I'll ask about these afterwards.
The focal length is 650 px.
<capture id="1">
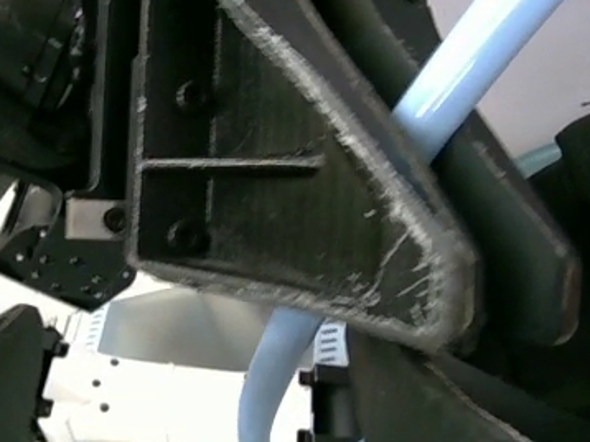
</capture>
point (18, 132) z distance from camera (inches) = 8.4
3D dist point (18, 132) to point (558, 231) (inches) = 7.1
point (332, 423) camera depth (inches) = 18.1
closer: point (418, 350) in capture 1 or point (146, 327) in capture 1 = point (418, 350) in capture 1
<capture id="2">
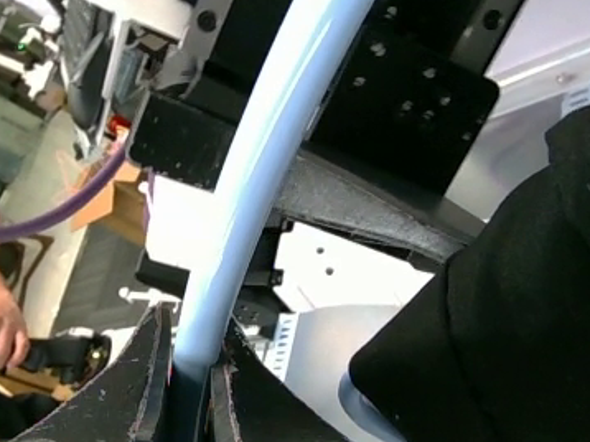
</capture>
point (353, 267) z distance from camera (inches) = 20.7
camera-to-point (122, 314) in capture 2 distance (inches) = 119.8
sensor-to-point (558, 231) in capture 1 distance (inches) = 3.6
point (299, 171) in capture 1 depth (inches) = 4.2
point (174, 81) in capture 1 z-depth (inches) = 5.0
